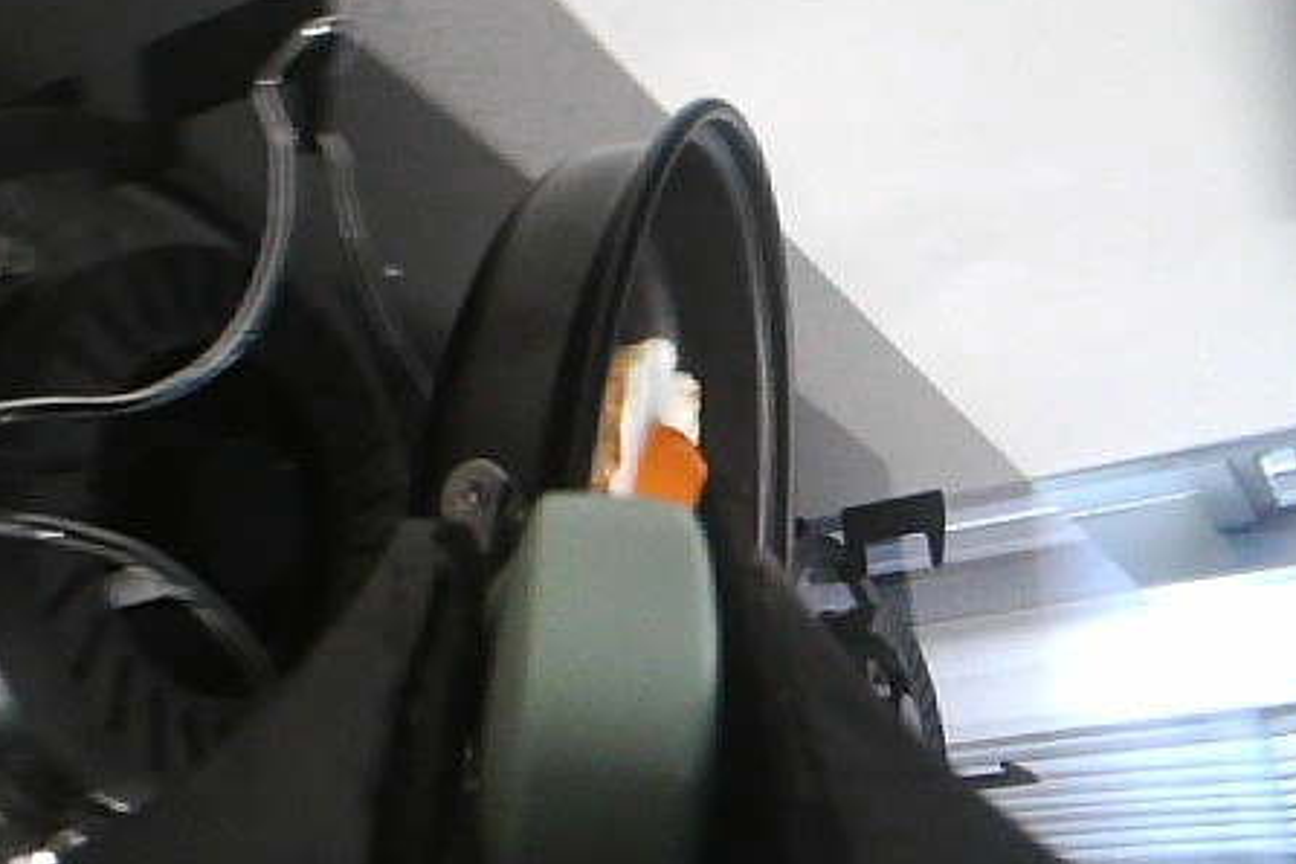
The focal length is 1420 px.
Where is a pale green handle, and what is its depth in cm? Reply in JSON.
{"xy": [587, 755], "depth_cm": 9.6}
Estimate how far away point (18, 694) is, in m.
0.234
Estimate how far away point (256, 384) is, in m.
0.300
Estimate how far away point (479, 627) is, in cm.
11.4
